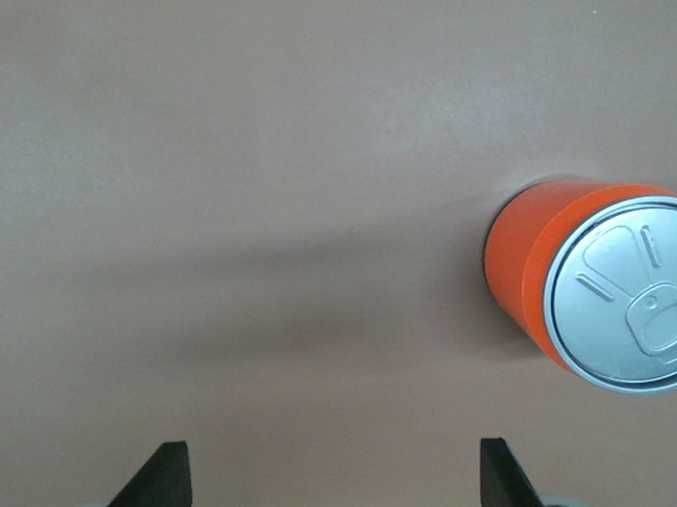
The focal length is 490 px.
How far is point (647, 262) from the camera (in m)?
0.387
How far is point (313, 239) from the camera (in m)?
0.601
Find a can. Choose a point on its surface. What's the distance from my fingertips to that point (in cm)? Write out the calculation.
Where the fingertips would meet: pixel (336, 446), depth ≈ 16.4 cm
Can: pixel (626, 278), depth ≈ 39.0 cm
Ahead = object depth - fingertip depth = 39.0 - 16.4 = 22.6 cm
Right of the fingertips ≈ 21.7 cm
Down from the fingertips ≈ -5.1 cm
Distance = √(ahead² + right² + down²) = √(22.6² + 21.7² + (-5.1)²) = 31.7 cm
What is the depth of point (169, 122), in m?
0.581
